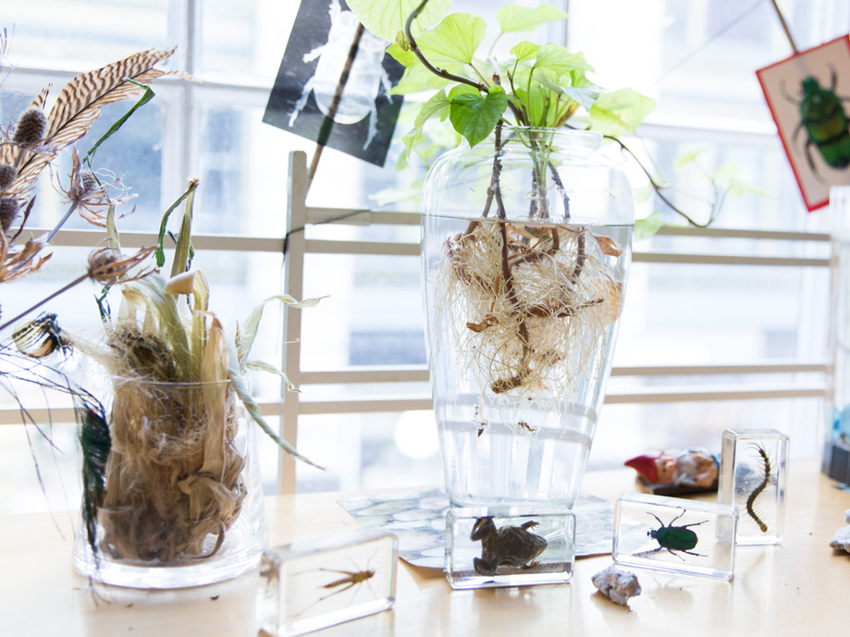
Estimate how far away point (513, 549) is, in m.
0.611
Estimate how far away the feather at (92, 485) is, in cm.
56.1
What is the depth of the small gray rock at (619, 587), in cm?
60.3
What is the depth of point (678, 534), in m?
0.665
